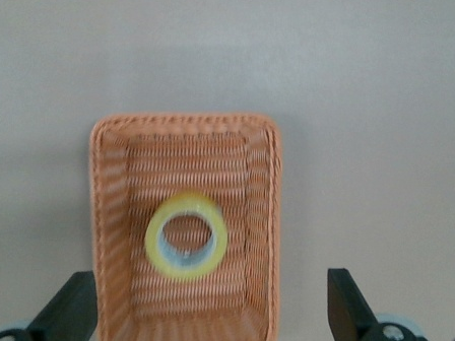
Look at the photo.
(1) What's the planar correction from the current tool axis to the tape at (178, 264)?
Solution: 7.0 cm to the left and 16.8 cm down
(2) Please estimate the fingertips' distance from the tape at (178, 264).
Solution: 41.3 cm
